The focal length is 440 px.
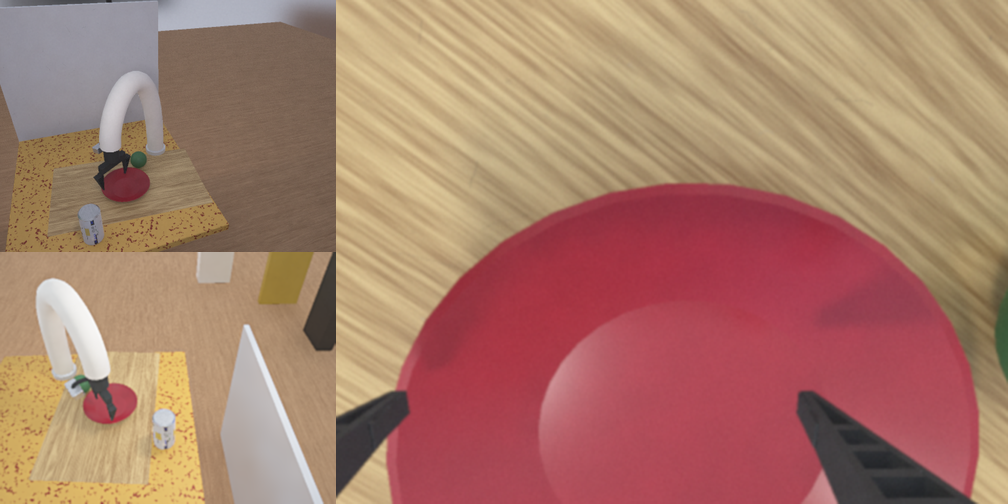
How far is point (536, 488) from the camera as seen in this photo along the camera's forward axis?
0.520 feet

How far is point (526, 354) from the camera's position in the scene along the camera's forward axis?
5.69 inches

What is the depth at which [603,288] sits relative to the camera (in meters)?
0.140

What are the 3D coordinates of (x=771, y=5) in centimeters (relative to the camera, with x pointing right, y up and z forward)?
(3.0, 7.4, 13.3)

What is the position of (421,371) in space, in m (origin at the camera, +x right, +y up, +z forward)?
(-0.073, -0.035, 0.129)

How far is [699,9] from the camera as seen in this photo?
0.437ft

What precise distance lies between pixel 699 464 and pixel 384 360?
0.116 m

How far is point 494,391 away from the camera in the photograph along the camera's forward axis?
0.474 ft

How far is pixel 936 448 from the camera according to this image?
144 millimetres

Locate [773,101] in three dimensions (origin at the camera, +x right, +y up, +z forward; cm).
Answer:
(3.2, 4.7, 13.9)

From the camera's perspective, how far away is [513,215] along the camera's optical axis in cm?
14.4

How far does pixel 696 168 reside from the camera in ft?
0.468

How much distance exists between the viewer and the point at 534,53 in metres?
0.134
